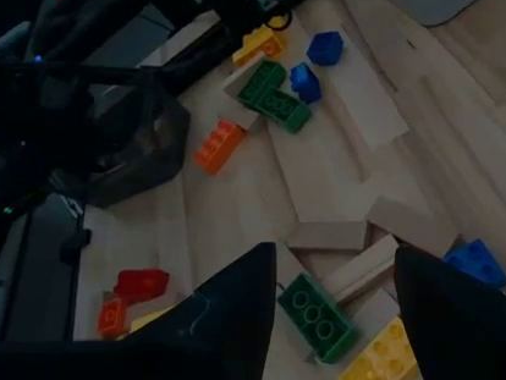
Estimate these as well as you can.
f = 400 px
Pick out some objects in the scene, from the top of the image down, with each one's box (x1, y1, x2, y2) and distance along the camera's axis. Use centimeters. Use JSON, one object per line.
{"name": "blue toy brick", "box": [307, 32, 343, 66], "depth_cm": 46.1}
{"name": "wooden block", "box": [221, 53, 266, 99], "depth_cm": 52.2}
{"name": "green toy brick", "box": [237, 60, 287, 110], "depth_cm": 48.7}
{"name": "blue toy brick", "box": [290, 62, 321, 104], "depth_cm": 44.0}
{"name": "green toy brick", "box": [254, 89, 310, 133], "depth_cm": 44.8}
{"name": "orange toy brick", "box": [194, 120, 244, 175], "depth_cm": 48.3}
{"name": "wooden block", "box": [367, 197, 458, 258], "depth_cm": 30.0}
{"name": "wooden block", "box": [287, 221, 368, 250], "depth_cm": 34.3}
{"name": "wooden block", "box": [321, 236, 398, 303], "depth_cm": 31.4}
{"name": "red toy brick", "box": [114, 269, 170, 304], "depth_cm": 43.5}
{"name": "green toy brick", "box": [277, 274, 359, 364], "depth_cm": 29.1}
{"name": "orange toy brick", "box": [98, 297, 127, 340], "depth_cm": 43.5}

